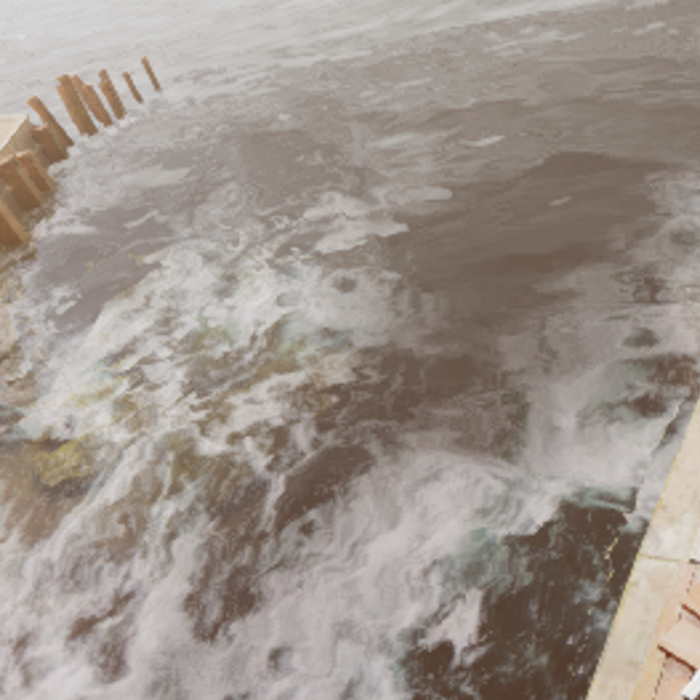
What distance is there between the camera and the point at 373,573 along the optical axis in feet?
32.7

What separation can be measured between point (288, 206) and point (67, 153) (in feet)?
27.4

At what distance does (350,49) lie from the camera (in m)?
26.1

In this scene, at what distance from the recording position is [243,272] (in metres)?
16.6

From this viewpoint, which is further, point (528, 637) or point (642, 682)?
point (528, 637)

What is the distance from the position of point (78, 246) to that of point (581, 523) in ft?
52.9

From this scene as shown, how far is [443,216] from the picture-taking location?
1557 cm

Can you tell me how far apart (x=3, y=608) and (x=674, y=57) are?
15330mm

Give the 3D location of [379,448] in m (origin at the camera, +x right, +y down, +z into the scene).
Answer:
(0.46, 1.22, 11.51)

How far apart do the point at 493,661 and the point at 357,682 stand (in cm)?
139

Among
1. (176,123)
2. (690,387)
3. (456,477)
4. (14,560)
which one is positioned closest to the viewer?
(690,387)

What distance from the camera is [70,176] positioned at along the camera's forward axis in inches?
955

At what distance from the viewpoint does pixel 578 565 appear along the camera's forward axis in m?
8.84

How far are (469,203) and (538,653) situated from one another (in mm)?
9201

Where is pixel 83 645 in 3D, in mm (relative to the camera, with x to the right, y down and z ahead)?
(-2824, 3191, 10823)

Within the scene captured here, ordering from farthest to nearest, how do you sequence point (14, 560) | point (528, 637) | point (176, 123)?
point (176, 123) → point (14, 560) → point (528, 637)

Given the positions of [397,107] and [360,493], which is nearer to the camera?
[360,493]

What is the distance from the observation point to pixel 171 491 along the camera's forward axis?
12.2m

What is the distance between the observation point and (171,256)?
19.3 metres

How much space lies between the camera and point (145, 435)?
43.9 ft

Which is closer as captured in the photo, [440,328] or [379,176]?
[440,328]

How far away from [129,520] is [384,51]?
56.0 ft

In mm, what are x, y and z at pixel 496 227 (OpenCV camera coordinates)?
(2628, -2198, 14766)
